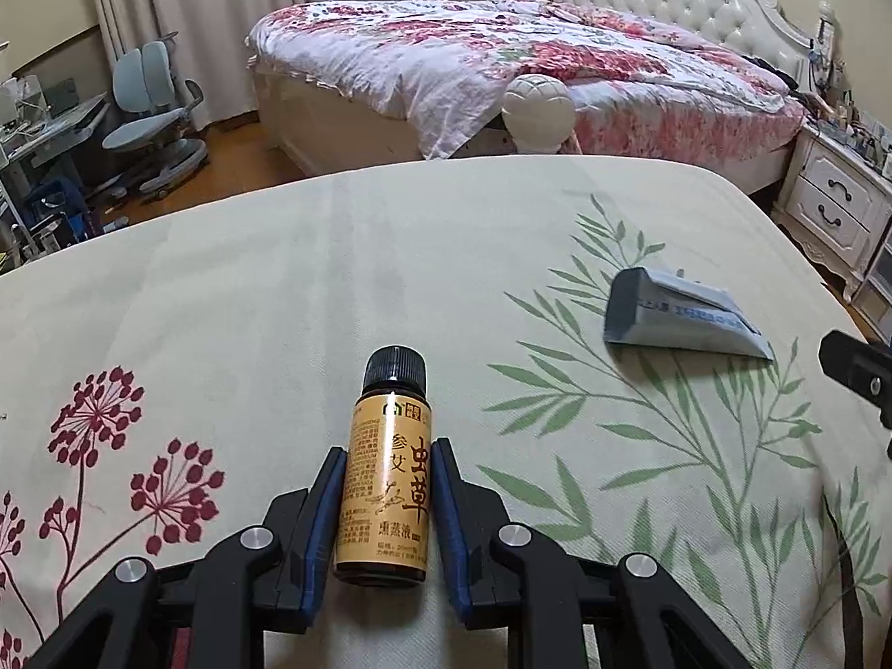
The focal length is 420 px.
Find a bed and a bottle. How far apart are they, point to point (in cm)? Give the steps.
Bed: pixel (245, 304), depth ≈ 18.7 cm
Bottle: pixel (387, 476), depth ≈ 10.2 cm
Gap across the image ≈ 8.4 cm
Depth gap = 18.7 − 10.2 = 8.5 cm
Total distance = √(gap across the image² + depth gap²) = √(8.4² + 8.5²) = 12.0 cm
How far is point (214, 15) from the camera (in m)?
1.722
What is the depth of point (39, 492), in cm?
12.9
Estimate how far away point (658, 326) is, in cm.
12.9
